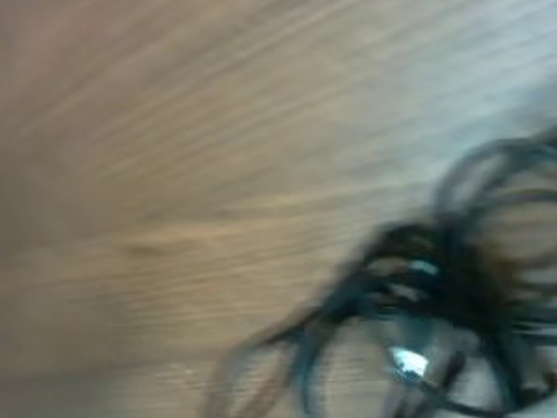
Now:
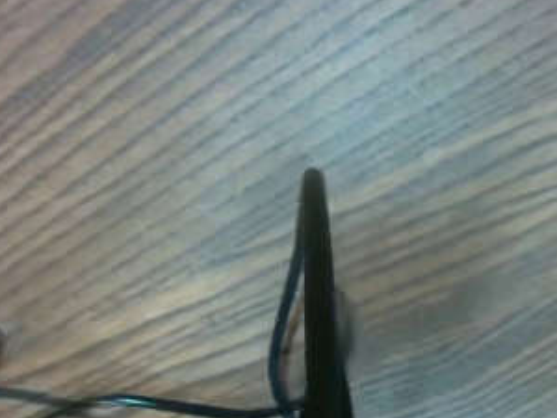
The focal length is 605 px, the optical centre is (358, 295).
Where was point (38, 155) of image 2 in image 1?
[333, 20]
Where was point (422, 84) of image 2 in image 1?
out of view
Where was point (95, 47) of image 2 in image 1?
out of view
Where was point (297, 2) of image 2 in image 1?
out of view
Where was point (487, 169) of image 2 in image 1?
out of view
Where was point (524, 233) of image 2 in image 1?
out of view
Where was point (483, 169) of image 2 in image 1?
out of view
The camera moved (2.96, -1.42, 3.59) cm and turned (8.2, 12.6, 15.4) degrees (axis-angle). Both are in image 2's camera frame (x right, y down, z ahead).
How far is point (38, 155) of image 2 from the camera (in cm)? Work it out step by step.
In image 1: (333, 20)
Lens distortion: small
Without the rotation = (333, 20) rotated by (-8.2, -12.6, -15.4) degrees = (141, 142)
Parallax in x = 141 - 38 = 103 px
Pixels from centre = 141 - 358 = -217 px
Depth = (focal length * move right - pixels from centre * move ahead) / parallax = (605 * 2.96 - (-217) * 3.59) / 103 = (1790.8 - (-779.03)) / 103 = 2569.83 / 103 = 24.9 cm
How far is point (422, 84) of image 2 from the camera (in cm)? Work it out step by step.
In image 1: out of view, so can't triangulate
Depth by eye ~ 23.4 cm
